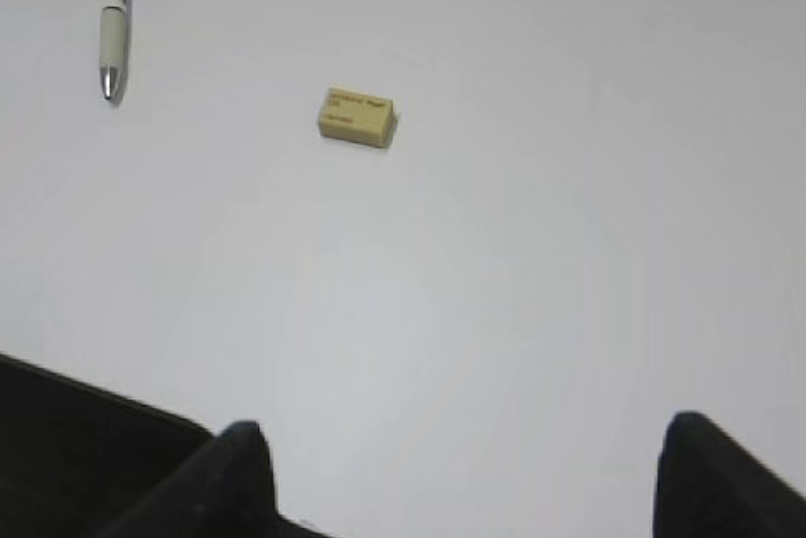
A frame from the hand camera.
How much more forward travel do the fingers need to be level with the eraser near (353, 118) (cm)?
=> About 28.5cm.
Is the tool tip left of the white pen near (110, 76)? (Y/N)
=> N
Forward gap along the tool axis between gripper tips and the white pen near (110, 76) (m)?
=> Approx. 0.315m.
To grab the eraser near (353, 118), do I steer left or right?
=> Left.
